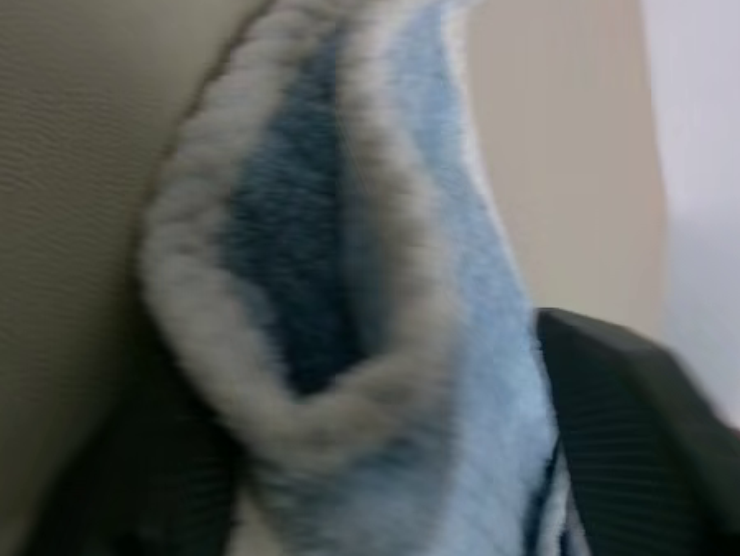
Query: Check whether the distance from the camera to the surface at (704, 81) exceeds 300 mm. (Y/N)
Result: Y.
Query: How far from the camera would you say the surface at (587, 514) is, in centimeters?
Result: Approx. 8.1 cm.
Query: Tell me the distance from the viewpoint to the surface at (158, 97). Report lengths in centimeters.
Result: Approx. 7.9 cm.
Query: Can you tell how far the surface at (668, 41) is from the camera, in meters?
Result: Approx. 0.519 m.
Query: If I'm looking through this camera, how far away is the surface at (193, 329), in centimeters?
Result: Approx. 7.4 cm.
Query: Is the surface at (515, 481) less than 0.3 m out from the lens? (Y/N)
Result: Y.
